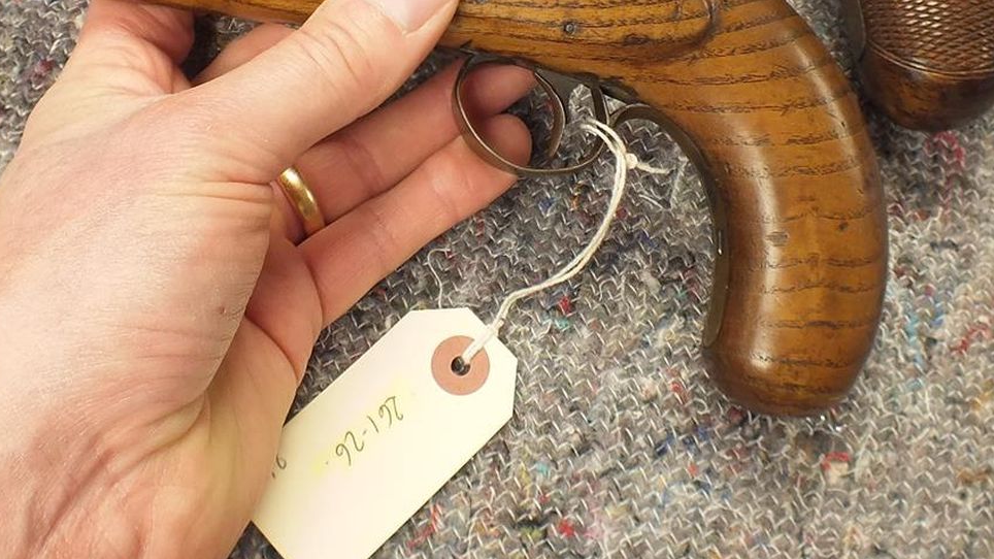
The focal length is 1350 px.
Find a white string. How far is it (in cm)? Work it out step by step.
Location: (585, 255)
Edges: (464, 368), (630, 152)
Size in pixels = sqrt((630 - 464)^2 + (368 - 152)^2) = 272 px
Physical size: about 6.5 cm
Depth = focal length * physical size / size in pixels = 1350 * 6.5 / 272 = 32.3 cm
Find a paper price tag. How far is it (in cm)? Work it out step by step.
Location: (382, 445)
Edges: (284, 554), (478, 321)
Size in pixels = sqrt((478 - 284)^2 + (554 - 321)^2) = 303 px
Physical size: about 7.5 cm
Depth = focal length * physical size / size in pixels = 1350 * 7.5 / 303 = 33.4 cm
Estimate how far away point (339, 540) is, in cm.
32.4
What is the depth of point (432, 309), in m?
0.345
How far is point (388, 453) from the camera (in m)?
0.330
